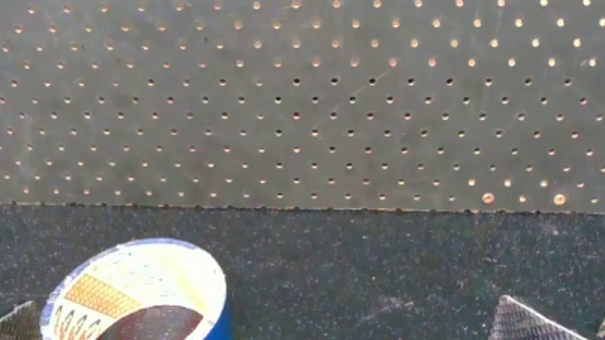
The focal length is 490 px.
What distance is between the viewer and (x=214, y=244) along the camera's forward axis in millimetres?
351

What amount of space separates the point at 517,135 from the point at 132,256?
0.271 meters

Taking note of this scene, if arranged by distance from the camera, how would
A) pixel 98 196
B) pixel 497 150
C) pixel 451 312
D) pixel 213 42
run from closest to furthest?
pixel 451 312
pixel 213 42
pixel 497 150
pixel 98 196

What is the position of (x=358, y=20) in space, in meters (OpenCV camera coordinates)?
(0.036, -0.098, 0.320)

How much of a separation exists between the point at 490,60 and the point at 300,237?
0.177m

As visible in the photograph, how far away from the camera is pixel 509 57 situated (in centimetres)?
33.0

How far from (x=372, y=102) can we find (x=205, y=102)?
11.8 centimetres

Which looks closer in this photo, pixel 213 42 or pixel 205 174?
pixel 213 42

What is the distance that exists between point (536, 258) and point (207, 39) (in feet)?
0.877

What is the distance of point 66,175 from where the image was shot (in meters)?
0.380

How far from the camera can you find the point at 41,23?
0.324 meters

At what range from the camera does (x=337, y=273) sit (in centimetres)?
33.0

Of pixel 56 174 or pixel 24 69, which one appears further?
pixel 56 174

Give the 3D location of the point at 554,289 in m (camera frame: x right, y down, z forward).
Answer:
(0.157, 0.075, 0.320)

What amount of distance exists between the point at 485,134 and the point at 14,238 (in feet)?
1.160

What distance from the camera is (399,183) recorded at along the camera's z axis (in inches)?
14.75

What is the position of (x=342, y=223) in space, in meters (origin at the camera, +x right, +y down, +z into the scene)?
(0.029, 0.040, 0.373)

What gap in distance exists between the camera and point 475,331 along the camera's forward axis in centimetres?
29.1

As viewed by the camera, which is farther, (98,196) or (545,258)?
(98,196)

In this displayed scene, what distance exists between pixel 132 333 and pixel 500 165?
27.6 cm

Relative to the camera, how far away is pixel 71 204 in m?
0.391

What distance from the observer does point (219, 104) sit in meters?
0.349

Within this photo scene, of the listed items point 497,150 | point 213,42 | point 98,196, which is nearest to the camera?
point 213,42
